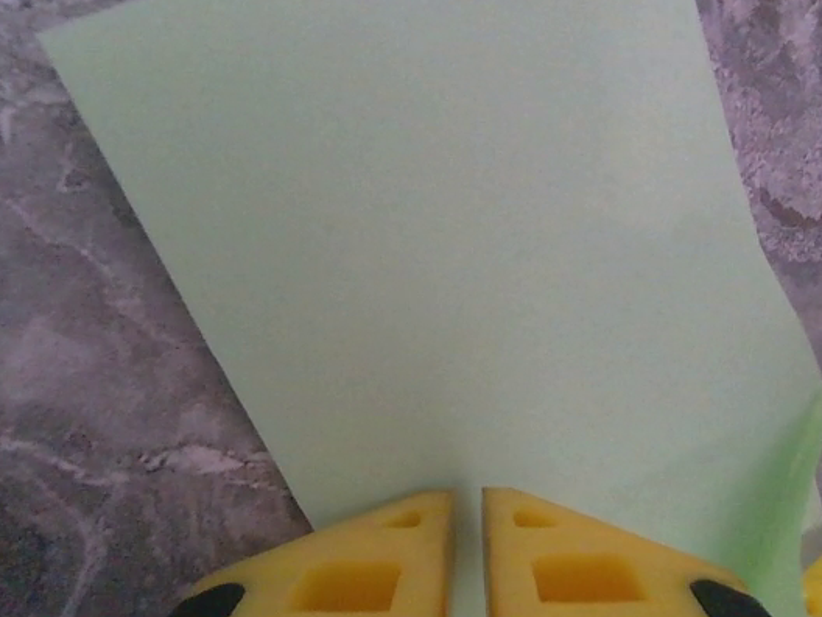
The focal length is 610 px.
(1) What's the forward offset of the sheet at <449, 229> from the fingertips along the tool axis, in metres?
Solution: About 0.016 m
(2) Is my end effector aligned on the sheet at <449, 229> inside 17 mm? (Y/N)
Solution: N
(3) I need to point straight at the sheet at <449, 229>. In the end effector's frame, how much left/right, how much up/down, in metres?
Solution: 0.003 m to the left, 0.041 m up
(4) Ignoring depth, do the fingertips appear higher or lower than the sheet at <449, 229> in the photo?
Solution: Lower
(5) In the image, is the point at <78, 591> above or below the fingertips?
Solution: Below
